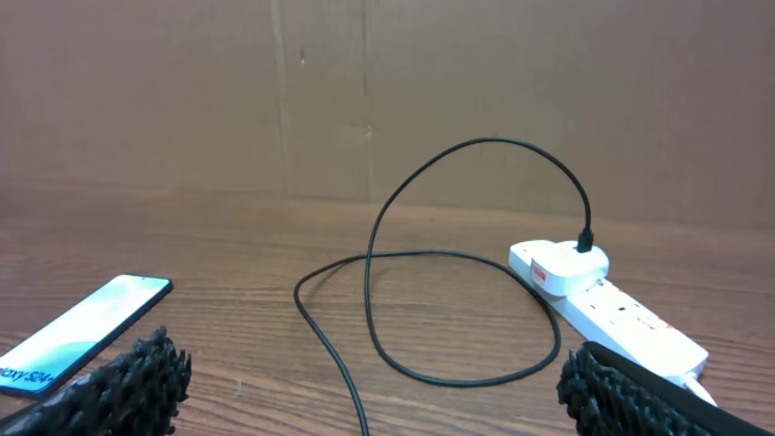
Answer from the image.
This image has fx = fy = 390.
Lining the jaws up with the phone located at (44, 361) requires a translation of 29.6 centimeters to the left and 18.4 centimeters down.
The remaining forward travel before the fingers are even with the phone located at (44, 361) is 18.1 centimeters.
